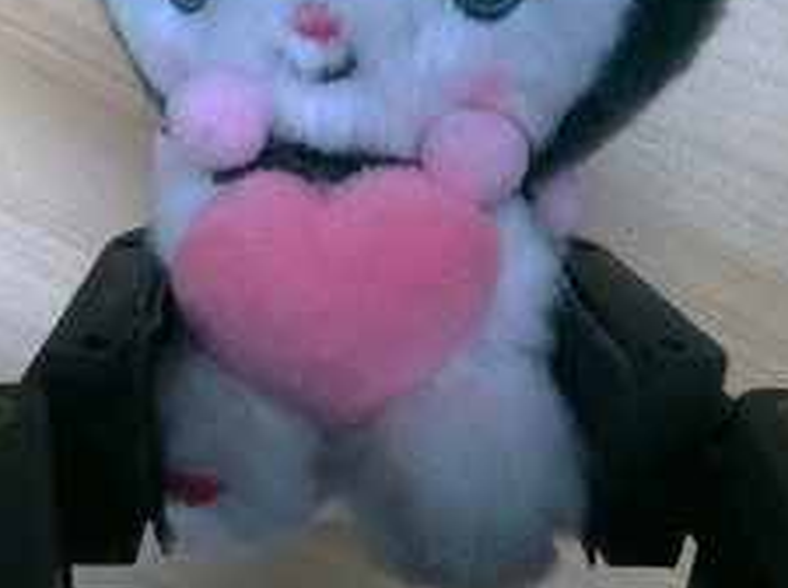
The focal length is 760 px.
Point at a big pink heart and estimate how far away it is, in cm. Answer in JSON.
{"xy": [334, 281], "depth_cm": 6.5}
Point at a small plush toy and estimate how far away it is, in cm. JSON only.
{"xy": [415, 5], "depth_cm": 6.3}
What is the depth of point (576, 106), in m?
0.068
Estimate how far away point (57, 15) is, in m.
0.133
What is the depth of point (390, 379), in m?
0.068
